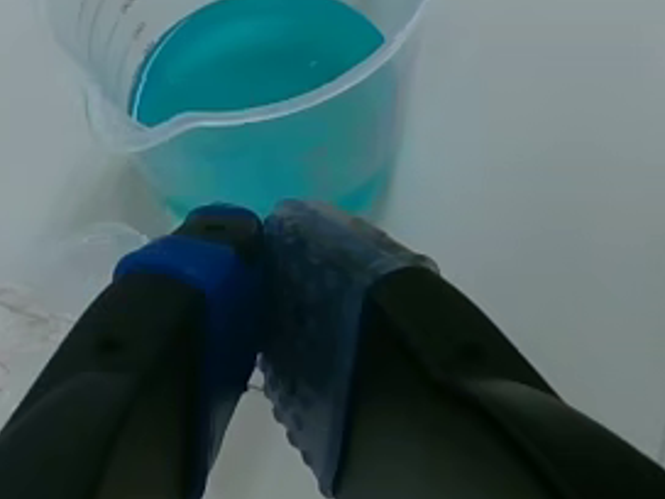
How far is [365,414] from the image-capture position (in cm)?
10.7

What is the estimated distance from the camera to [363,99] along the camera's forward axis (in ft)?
0.73

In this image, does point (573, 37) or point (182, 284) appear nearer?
point (182, 284)

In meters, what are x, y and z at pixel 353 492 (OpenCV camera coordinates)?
(0.002, 0.028, 0.112)

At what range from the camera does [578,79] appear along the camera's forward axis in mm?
300

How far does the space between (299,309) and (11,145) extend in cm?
21.9

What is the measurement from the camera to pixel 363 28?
11.06 inches

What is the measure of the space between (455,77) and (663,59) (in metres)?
0.06

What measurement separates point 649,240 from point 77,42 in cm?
16.2

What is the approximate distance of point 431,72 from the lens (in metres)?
0.31

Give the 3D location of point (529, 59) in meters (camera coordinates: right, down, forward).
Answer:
(0.059, -0.058, 0.304)

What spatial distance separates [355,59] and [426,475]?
20.0 centimetres

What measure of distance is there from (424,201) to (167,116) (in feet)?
0.26

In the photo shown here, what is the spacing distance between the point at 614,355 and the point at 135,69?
152mm

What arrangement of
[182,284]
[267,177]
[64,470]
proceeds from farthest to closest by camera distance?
[267,177] → [182,284] → [64,470]

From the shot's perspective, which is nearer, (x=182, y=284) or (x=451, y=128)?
(x=182, y=284)

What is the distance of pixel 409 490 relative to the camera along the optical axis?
0.321 feet

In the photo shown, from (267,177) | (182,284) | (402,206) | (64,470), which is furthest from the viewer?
(402,206)

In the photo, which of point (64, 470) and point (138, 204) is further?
point (138, 204)

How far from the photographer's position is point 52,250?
291mm

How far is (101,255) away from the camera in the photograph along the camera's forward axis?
289 millimetres

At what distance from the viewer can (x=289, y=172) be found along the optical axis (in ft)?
0.77

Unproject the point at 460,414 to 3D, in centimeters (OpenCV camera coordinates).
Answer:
(1.1, 1.4, 8.7)
